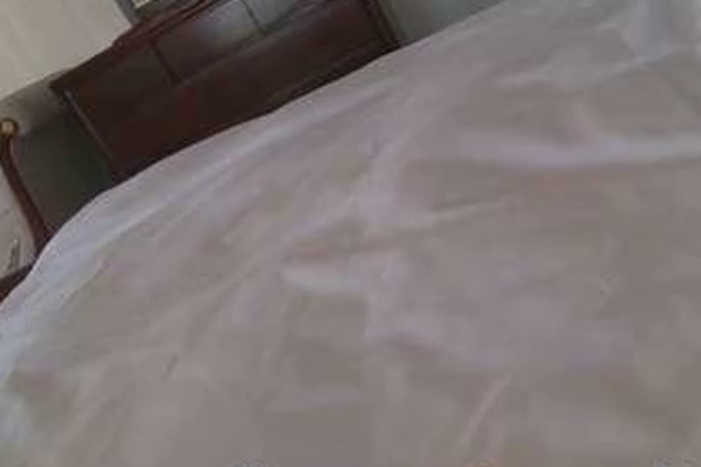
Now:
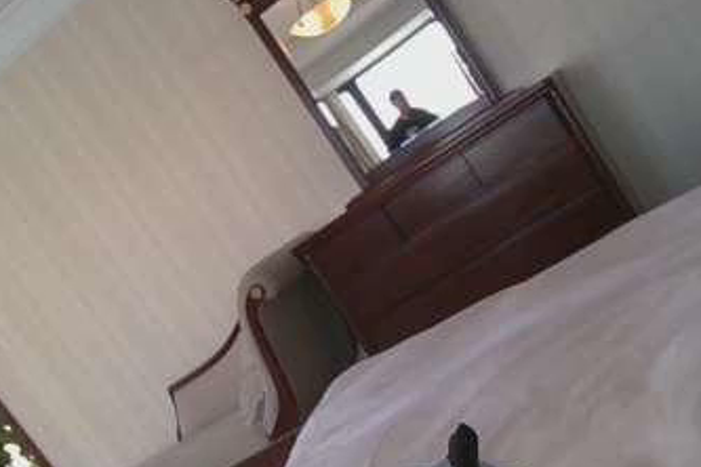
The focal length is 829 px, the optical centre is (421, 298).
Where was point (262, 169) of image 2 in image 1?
out of view
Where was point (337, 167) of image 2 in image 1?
[108, 3]
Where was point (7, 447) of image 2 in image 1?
out of view
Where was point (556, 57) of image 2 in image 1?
out of view
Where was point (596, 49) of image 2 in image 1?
out of view
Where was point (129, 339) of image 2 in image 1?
out of view
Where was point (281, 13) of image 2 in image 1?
out of view
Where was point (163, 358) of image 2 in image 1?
out of view
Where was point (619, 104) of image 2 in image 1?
out of view
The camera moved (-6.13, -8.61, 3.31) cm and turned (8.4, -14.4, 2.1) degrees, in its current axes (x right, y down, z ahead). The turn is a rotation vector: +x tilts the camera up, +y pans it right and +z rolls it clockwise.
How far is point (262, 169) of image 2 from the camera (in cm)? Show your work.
Same point in image 1: out of view, so can't triangulate
Estimated depth ≈ 363.8 cm
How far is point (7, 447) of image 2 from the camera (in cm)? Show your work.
Same point in image 1: out of view, so can't triangulate
Estimated depth ≈ 534.4 cm
